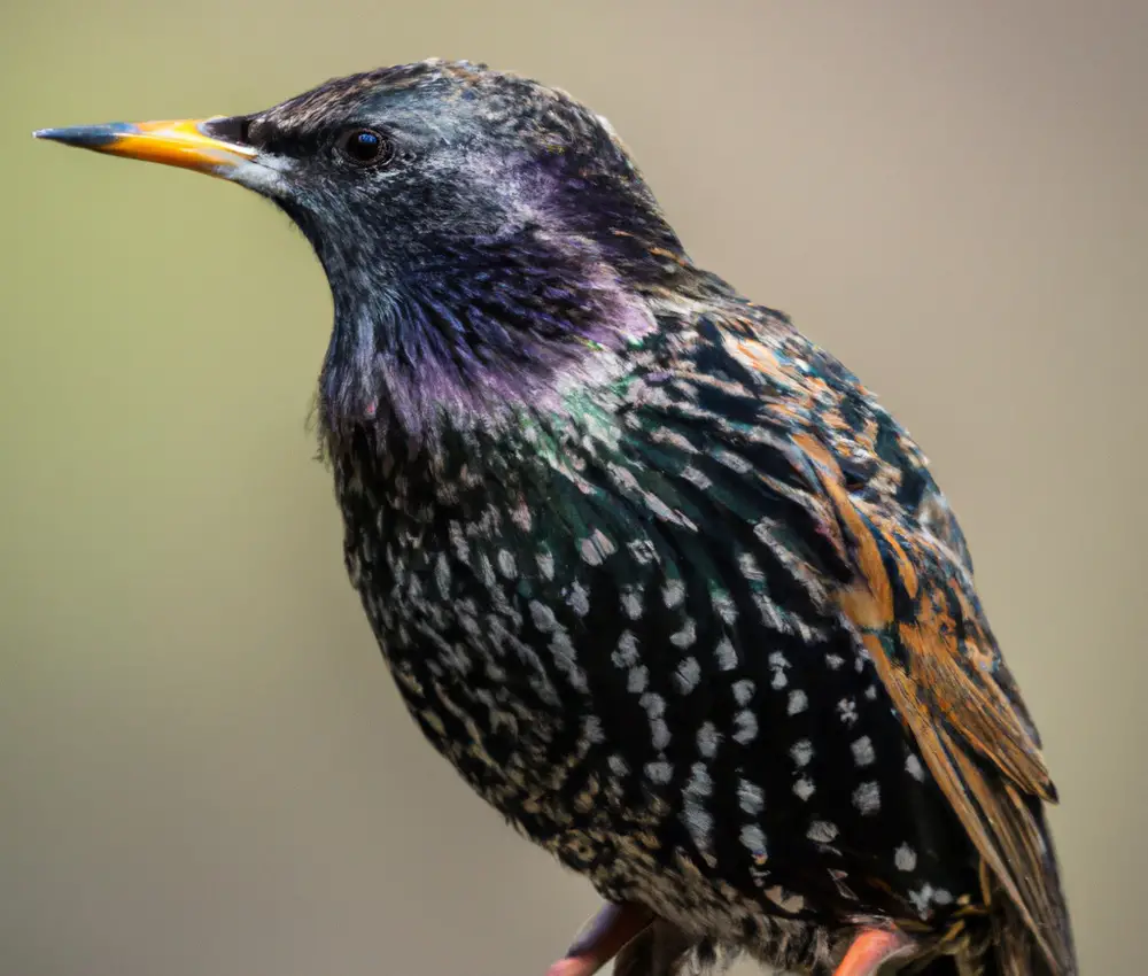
(1) How far from the camera would you say the bird is? [cm] Round it. Reply in plain English.
Solution: Looks like 23 centimeters.
(2) Across, is the bird bigger than 10 centimeters? Reply YES or NO.
Solution: NO
